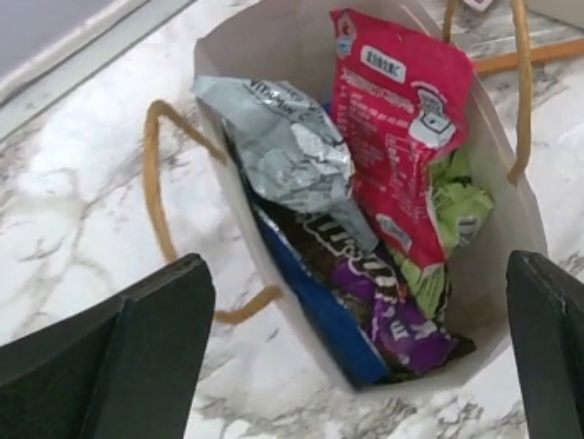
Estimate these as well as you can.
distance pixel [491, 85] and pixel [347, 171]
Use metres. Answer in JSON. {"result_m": 0.239}
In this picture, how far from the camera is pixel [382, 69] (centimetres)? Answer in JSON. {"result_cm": 26.6}
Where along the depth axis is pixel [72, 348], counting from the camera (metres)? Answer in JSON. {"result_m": 0.095}
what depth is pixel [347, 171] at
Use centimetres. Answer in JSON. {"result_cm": 25.3}
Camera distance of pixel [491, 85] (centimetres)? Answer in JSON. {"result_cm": 44.6}
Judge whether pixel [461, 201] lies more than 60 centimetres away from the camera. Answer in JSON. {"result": false}
